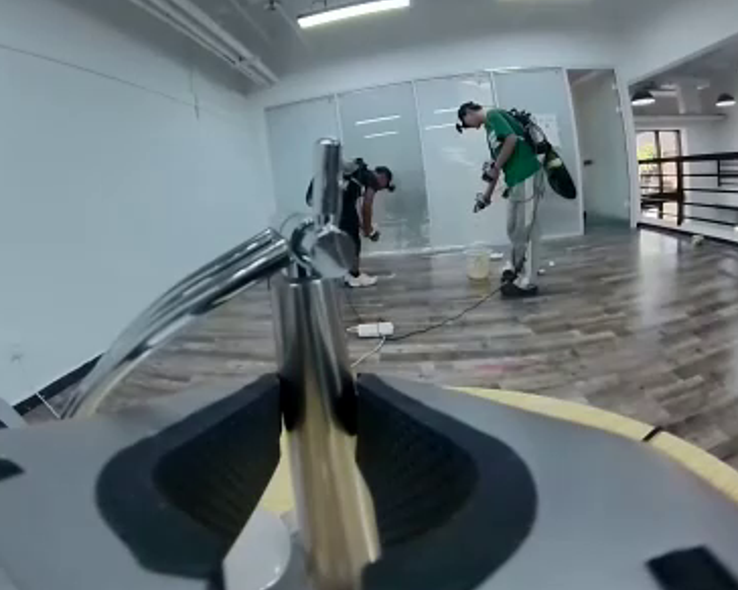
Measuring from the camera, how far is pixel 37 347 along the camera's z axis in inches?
51.34

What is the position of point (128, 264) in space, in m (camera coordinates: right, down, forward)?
(-1.989, -0.173, 2.078)

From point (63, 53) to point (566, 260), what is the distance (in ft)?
16.695

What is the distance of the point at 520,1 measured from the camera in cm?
312.9

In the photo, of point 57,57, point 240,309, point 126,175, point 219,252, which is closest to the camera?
point 57,57

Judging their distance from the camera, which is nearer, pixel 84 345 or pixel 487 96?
pixel 84 345

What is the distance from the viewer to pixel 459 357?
1.830 m

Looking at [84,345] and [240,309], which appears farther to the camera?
[240,309]

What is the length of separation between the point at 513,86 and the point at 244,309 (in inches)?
183.11

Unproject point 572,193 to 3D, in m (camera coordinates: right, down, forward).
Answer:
(1.726, -0.756, 2.292)

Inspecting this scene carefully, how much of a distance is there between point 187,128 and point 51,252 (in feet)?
6.855

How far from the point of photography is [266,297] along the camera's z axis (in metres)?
3.268

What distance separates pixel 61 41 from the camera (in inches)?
40.58

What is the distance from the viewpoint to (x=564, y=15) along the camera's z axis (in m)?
3.121

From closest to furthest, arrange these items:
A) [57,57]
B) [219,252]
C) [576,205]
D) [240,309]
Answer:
[57,57], [240,309], [219,252], [576,205]

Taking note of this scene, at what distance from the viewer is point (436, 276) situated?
331.5 cm

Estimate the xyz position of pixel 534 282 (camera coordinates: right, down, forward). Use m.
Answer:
(1.429, -0.063, 2.586)

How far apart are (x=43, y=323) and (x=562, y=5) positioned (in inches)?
277.14

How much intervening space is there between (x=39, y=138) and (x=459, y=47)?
5043mm

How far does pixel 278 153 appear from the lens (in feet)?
14.083

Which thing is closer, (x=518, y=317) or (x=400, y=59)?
(x=518, y=317)

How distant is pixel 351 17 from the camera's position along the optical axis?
11.356 feet

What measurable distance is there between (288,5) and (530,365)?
484.7 centimetres
